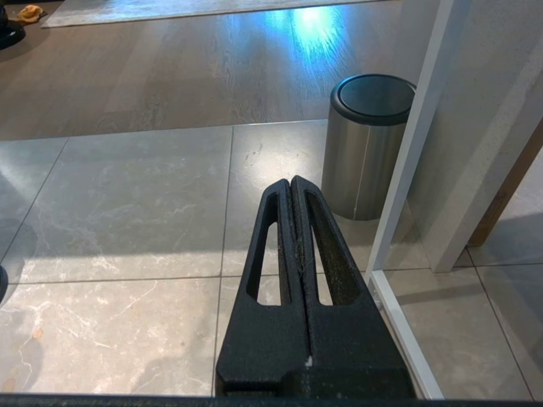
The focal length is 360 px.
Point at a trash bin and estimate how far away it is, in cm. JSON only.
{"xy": [371, 98], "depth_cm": 78.9}
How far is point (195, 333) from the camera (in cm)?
77.8
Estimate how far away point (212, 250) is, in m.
0.912
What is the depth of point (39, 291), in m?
0.873
